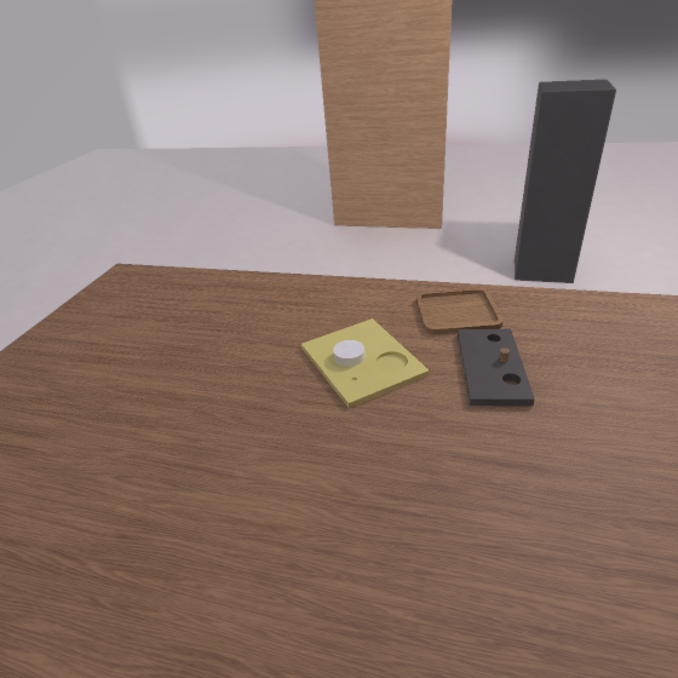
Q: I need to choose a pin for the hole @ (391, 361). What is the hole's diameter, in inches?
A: 1.9 inches
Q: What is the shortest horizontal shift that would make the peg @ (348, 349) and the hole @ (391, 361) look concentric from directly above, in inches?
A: 2.6 inches
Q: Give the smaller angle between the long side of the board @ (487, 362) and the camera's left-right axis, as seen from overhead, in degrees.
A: 85°
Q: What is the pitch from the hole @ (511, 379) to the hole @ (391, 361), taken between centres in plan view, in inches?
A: 6.9 inches
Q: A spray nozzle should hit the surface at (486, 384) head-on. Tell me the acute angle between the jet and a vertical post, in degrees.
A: 0°
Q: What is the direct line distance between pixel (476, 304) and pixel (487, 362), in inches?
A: 7.1 inches
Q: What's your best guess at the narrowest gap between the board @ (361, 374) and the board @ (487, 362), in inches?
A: 2.0 inches
